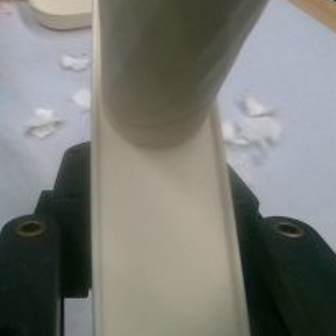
Input: Give the depth of pixel (174, 214) relative to the camera. A rough figure will do.
Output: 79 millimetres
Input: farther from camera: pixel (246, 59) or pixel (179, 130)?
Output: Pixel (246, 59)
Input: I need to know if pixel (23, 266) is closer than 40 millimetres to the camera.
Output: No
